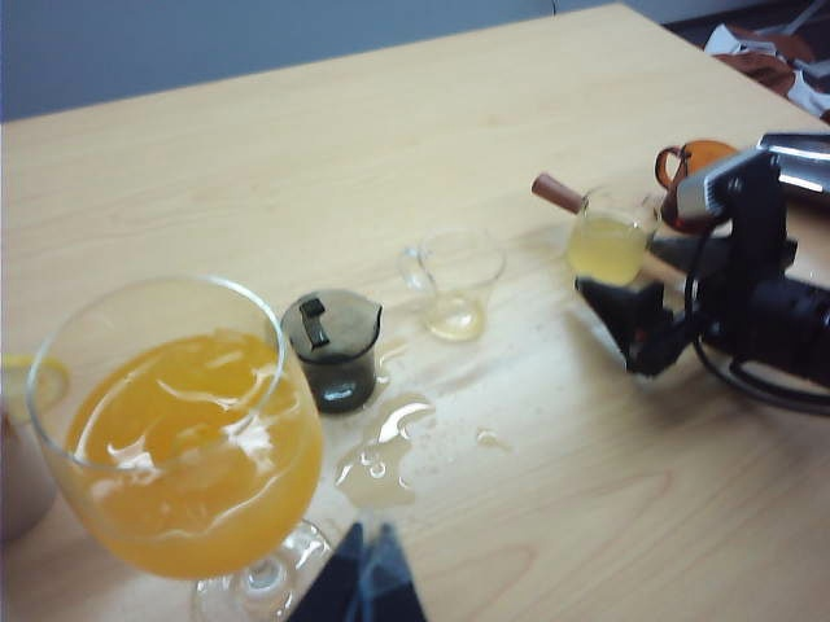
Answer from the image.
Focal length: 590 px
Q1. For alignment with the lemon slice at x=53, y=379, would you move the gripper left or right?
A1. Left.

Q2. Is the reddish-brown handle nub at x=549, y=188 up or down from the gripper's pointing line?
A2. Down.

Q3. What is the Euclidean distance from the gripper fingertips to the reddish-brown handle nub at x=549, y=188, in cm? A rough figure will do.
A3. 42 cm.

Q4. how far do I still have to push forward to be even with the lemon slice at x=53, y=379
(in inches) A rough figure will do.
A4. 3 in.

